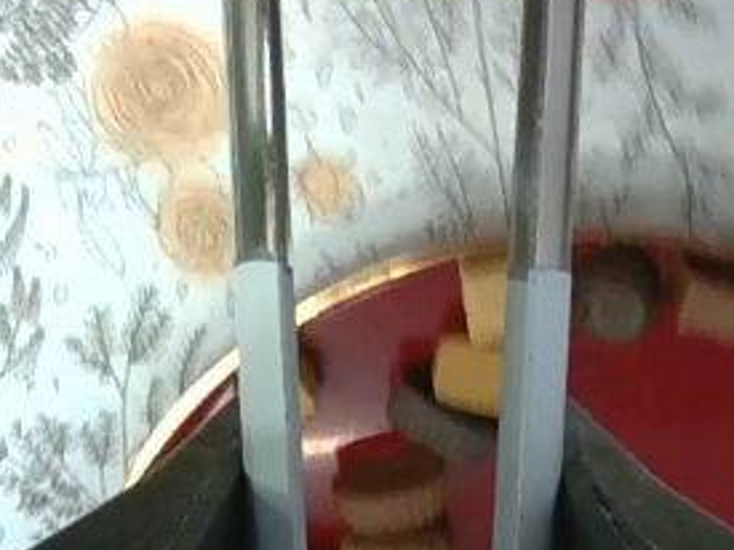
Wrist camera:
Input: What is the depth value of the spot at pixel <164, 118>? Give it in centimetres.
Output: Roughly 33.4cm from the viewpoint.
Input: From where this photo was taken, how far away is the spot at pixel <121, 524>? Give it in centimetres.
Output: Somewhere near 9.8cm.
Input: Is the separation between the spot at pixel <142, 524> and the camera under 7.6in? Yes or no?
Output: Yes.
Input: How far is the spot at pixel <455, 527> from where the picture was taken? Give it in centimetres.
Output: Depth: 36.2cm.
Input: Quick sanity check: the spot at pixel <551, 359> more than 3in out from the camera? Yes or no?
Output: Yes.
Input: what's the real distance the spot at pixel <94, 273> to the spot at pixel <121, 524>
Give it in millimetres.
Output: It comes to 259mm.
